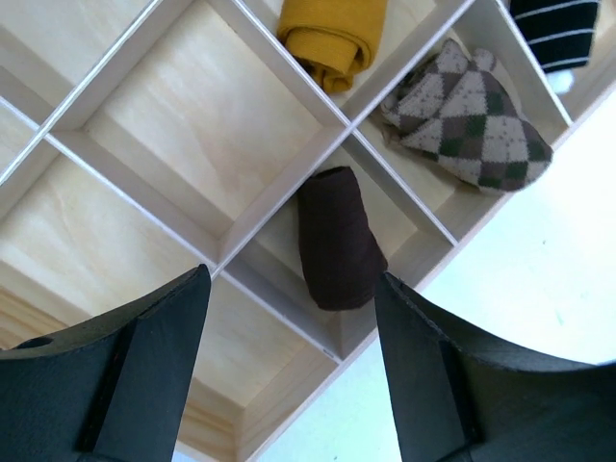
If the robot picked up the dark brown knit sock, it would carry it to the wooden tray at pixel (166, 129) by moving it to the left in the frame.
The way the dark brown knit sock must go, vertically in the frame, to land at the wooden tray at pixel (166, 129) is up.
